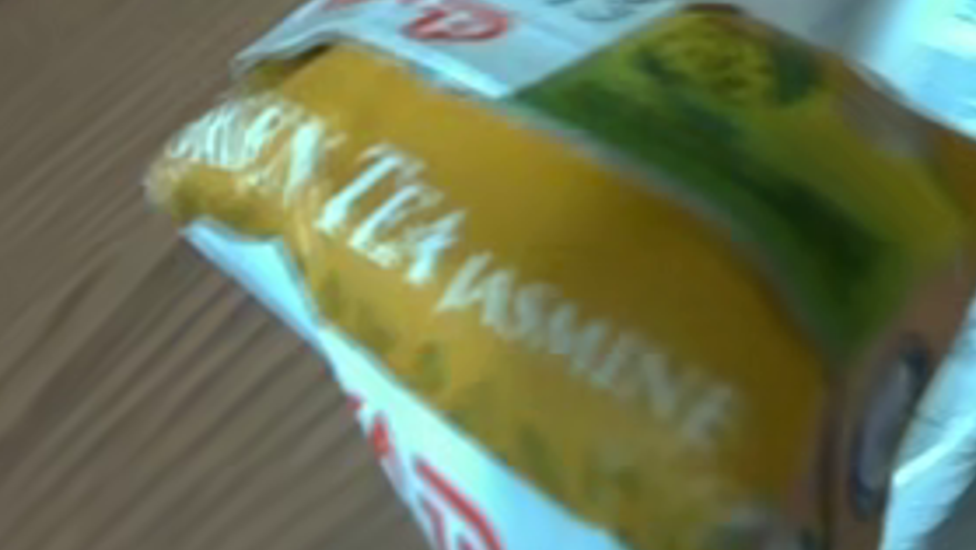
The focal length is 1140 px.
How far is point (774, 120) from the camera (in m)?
0.073
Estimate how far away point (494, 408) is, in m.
0.062
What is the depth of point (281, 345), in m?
0.311
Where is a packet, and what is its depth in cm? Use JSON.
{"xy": [613, 239], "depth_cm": 6.3}
